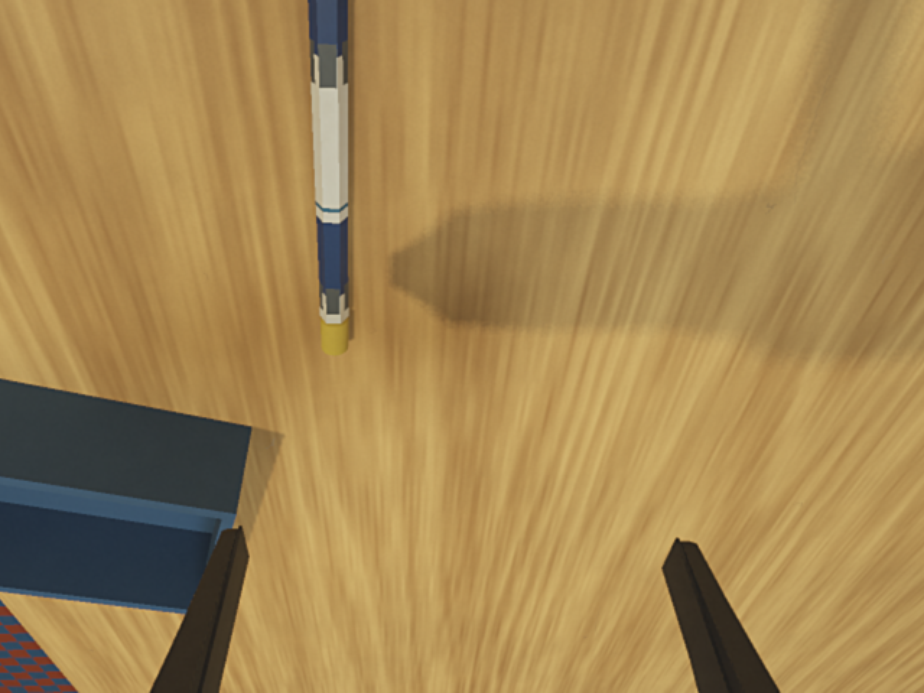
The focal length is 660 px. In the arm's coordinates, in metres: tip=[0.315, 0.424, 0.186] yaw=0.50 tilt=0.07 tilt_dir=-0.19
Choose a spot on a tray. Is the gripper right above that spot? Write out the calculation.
Tray: pixel (57, 459)
Where the gripper would land: (427, 258)
Offset right in the picture ~ -0.118 m
Offset up in the picture ~ -0.057 m
Picture right, in the arm's axes = (cos(yaw), sin(yaw)) = (cos(0.50), sin(0.50)) = (0.878, 0.479)
Picture up, in the arm's axes = (-sin(yaw), cos(yaw)) = (-0.479, 0.878)
Move = offset right * picture right + offset up * picture up = -0.118 * (0.878, 0.479) + (-0.057) * (-0.479, 0.878) = (-0.076, -0.107) m
Target = tip + move = (0.315, 0.424) + (-0.076, -0.107) = (0.239, 0.317) m
Length of the move = sqrt((-0.076)**2 + (-0.107)**2) = 0.131 m
Lined up (within 0.02 m)? 0.131 >= 0.02, so no
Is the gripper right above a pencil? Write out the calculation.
Pencil: pixel (331, 163)
Where the gripper would land: (427, 258)
Offset right in the picture ~ -0.026 m
Offset up in the picture ~ 0.034 m
Picture right, in the arm's axes = (cos(yaw), sin(yaw)) = (cos(0.50), sin(0.50)) = (0.878, 0.479)
Picture up, in the arm's axes = (-sin(yaw), cos(yaw)) = (-0.479, 0.878)
Move = offset right * picture right + offset up * picture up = -0.026 * (0.878, 0.479) + 0.034 * (-0.479, 0.878) = (-0.039, 0.017) m
Target = tip + move = (0.315, 0.424) + (-0.039, 0.017) = (0.276, 0.441) m
Length of the move = sqrt((-0.039)**2 + 0.017**2) = 0.043 m
Lined up (within 0.02 m)? 0.043 >= 0.02, so no
